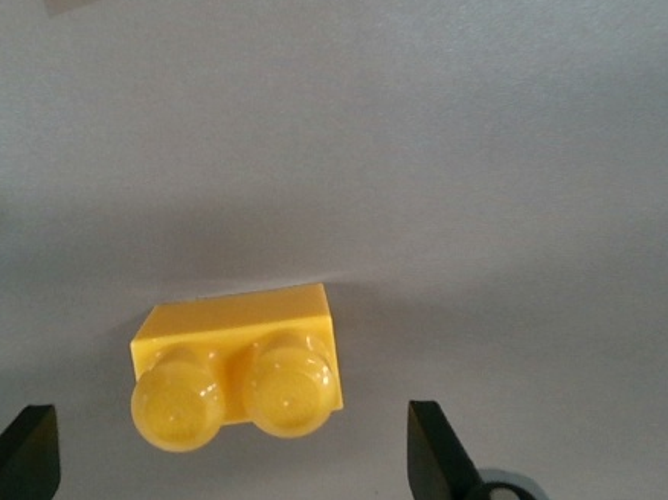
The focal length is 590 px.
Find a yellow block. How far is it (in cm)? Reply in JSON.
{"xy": [223, 360], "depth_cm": 18.0}
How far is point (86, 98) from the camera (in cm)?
20.6
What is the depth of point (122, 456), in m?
0.22
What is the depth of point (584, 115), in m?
0.21
